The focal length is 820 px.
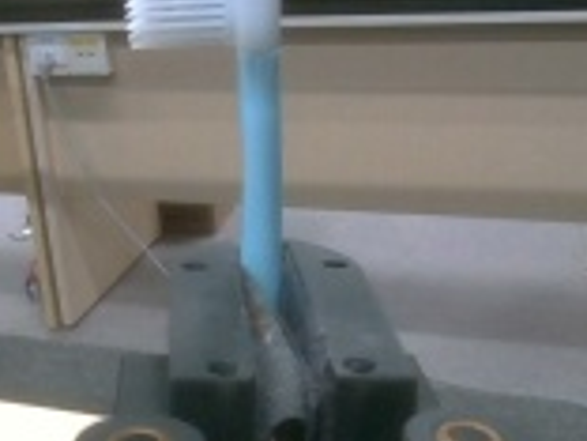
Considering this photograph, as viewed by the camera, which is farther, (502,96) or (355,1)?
(502,96)

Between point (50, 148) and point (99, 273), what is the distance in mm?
368

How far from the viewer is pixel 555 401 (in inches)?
63.46

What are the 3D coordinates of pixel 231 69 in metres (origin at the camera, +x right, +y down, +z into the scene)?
(-0.120, -0.279, 1.534)

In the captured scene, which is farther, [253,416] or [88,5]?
[88,5]

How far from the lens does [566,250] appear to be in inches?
86.58

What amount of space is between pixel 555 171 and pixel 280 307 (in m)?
1.452

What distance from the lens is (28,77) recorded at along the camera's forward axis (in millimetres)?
1588

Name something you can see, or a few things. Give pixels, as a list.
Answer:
- toothbrush handle [257,160]

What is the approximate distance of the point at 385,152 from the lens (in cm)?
153.0

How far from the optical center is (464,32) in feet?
4.653

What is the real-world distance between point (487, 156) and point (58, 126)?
83.5cm

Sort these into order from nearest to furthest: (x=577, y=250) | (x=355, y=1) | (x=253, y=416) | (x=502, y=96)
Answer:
1. (x=253, y=416)
2. (x=355, y=1)
3. (x=502, y=96)
4. (x=577, y=250)

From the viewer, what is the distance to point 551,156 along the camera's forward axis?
147.7cm

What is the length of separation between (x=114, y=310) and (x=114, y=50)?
2.236 feet

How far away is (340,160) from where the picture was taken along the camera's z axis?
1.553 m

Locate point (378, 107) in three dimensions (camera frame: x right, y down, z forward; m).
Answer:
(0.144, -0.199, 1.498)

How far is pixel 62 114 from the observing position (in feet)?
5.367
